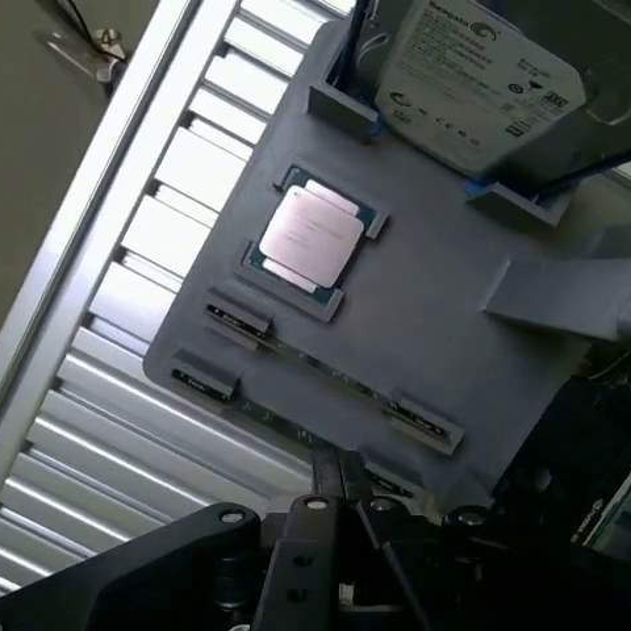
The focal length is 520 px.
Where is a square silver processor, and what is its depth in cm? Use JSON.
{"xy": [310, 237], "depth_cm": 25.6}
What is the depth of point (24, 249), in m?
1.107
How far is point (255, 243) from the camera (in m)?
0.259
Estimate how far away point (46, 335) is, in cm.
28.2
